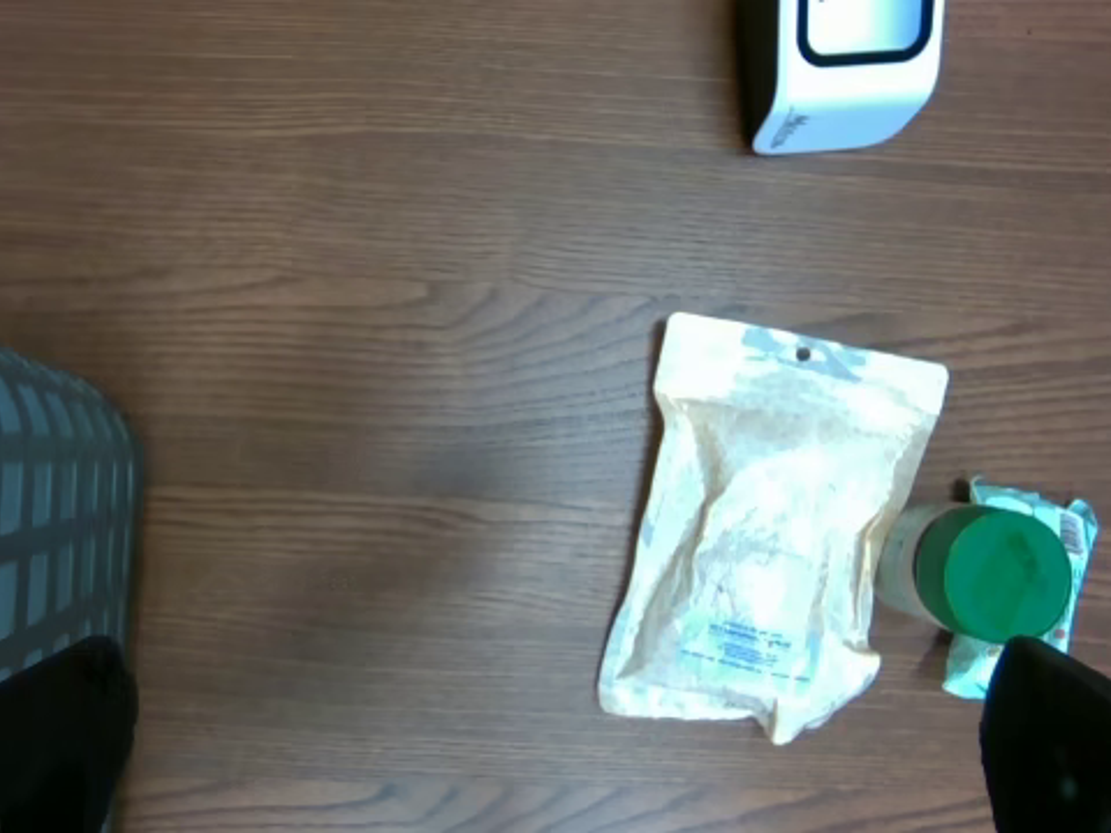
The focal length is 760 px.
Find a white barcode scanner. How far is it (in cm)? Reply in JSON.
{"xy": [841, 56], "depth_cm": 38.5}
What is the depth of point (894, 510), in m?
0.421
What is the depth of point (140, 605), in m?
0.416
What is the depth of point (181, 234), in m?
0.424
